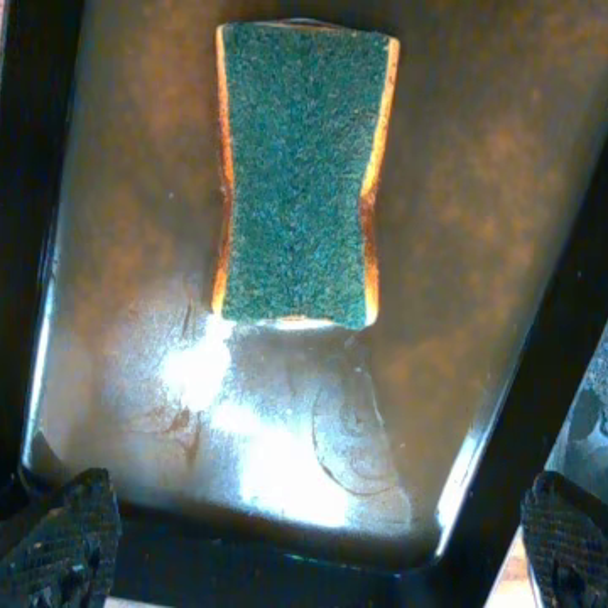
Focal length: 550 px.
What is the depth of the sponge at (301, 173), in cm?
16.0
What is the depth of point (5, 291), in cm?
16.9
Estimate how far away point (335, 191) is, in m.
0.161
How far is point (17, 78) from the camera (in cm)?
14.6
